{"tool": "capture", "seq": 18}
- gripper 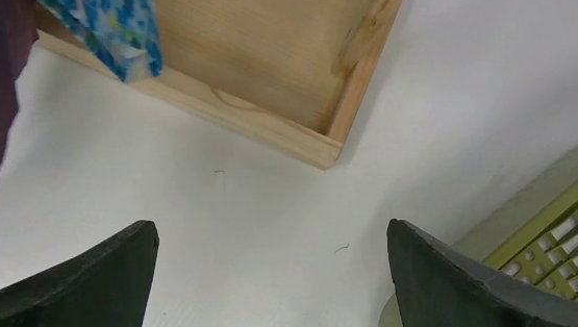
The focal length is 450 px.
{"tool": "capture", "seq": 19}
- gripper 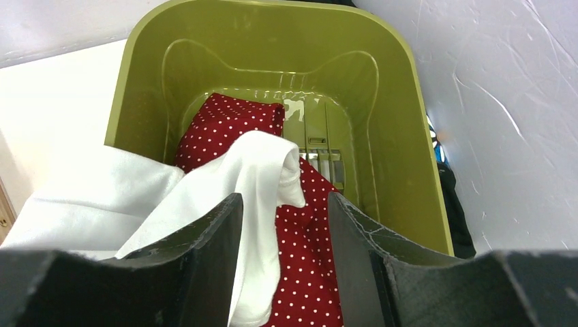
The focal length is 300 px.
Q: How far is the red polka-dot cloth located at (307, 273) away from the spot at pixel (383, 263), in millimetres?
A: 244 mm
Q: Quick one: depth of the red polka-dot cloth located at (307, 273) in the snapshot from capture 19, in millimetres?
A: 293 mm
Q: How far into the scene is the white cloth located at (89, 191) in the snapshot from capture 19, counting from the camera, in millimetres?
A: 205 mm
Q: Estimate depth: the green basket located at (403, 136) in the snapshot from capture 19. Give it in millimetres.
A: 308 mm
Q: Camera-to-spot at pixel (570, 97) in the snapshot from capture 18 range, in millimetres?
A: 492 mm
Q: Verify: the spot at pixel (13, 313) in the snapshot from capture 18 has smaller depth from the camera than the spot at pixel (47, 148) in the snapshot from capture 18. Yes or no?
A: yes
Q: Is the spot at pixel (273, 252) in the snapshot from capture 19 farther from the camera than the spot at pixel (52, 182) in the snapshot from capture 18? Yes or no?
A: no
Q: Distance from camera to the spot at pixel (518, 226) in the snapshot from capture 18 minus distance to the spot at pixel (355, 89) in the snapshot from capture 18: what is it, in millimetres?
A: -93 mm
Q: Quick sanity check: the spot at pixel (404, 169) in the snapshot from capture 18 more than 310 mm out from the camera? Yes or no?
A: yes
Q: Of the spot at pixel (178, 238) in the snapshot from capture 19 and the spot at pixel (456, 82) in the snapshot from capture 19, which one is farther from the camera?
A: the spot at pixel (456, 82) in the snapshot from capture 19
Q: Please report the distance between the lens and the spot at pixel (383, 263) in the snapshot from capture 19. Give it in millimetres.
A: 64 mm
